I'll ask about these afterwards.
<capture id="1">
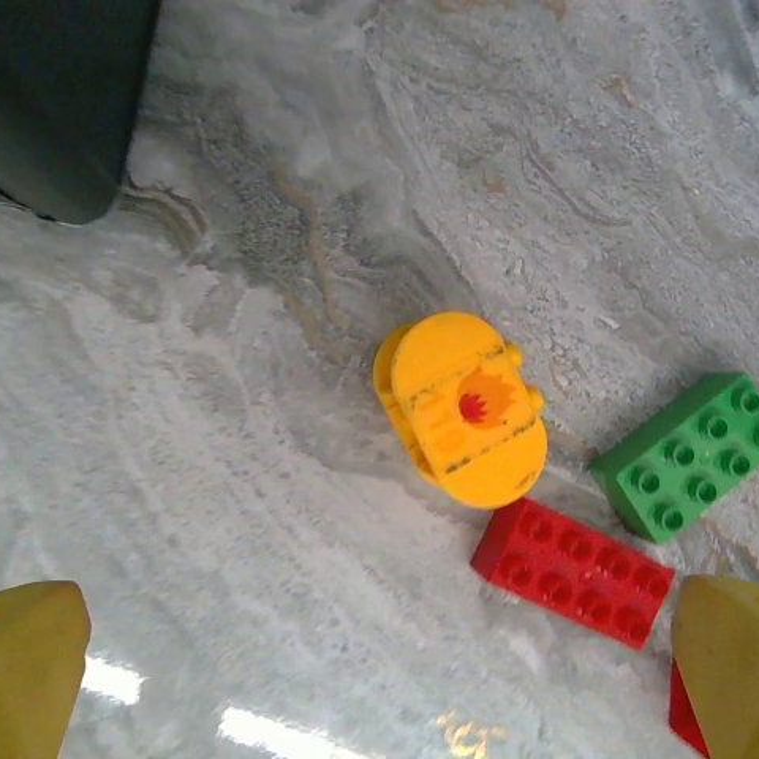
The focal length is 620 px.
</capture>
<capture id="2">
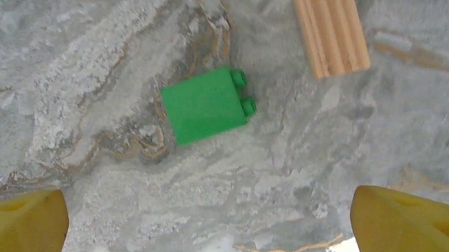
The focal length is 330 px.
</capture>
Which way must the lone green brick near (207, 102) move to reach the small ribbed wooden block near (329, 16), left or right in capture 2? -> right
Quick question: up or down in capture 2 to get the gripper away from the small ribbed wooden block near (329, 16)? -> down
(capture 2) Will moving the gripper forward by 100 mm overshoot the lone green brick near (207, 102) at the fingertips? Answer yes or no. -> yes
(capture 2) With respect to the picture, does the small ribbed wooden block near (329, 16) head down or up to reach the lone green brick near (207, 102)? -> down
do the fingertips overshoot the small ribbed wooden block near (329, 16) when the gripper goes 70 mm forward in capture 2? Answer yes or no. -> no
